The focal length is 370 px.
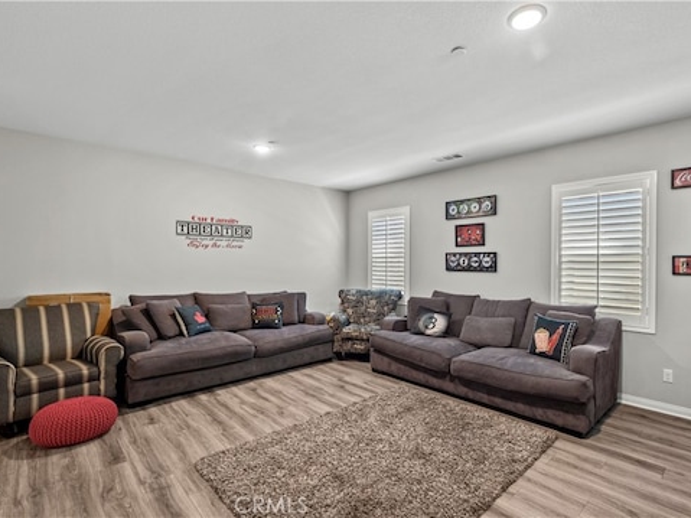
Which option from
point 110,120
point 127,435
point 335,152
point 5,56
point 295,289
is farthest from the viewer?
point 295,289

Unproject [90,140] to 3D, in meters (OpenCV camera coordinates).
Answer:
(-2.70, -1.26, 4.20)

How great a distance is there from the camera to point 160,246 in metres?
4.78

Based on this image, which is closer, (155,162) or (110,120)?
(110,120)

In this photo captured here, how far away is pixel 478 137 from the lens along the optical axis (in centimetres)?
372

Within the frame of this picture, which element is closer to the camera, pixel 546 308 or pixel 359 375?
pixel 546 308

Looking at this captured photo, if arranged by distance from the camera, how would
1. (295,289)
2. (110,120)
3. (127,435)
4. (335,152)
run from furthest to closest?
(295,289)
(335,152)
(110,120)
(127,435)

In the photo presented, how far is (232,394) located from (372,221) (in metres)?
3.47

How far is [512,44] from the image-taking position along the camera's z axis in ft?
6.96

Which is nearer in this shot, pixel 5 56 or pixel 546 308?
pixel 5 56

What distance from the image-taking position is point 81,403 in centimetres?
298

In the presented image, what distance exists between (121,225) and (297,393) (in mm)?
2803

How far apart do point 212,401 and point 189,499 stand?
1555 millimetres

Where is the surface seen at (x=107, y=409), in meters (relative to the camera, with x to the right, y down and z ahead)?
(-1.79, 1.14, 2.97)

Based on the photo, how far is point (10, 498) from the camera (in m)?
2.25

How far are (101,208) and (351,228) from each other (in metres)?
3.63

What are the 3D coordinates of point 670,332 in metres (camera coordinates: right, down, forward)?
(2.89, 0.65, 3.11)

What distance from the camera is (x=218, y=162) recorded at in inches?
194

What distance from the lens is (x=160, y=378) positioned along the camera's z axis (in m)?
3.70

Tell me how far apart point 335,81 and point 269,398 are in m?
2.92

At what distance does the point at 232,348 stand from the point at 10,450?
1.77 metres

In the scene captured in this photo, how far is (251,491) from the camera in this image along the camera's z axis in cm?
221

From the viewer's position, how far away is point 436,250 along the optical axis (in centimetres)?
522
